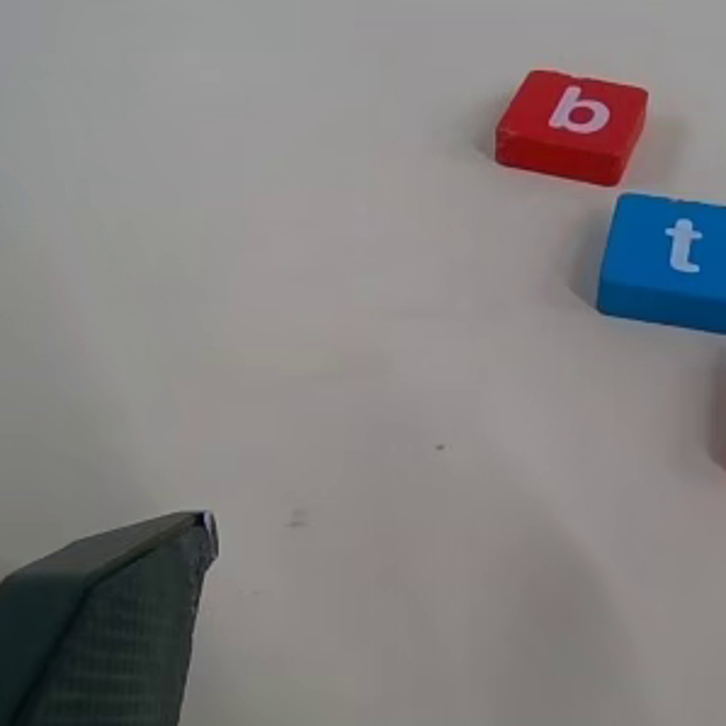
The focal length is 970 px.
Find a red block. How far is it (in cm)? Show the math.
Pixel: (571, 127)
Edges: (507, 113), (638, 139)
Size in the image = √((638 - 507)² + (139 - 113)²) = 134 px
True size ≈ 3.4 cm
Distance = focal length · true size / size in the image = 970 · 3.4 / 134 = 24.6 cm
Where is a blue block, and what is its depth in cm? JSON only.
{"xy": [681, 263], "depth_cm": 20.8}
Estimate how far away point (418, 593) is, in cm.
16.7
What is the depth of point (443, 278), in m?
0.219
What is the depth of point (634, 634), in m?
0.161
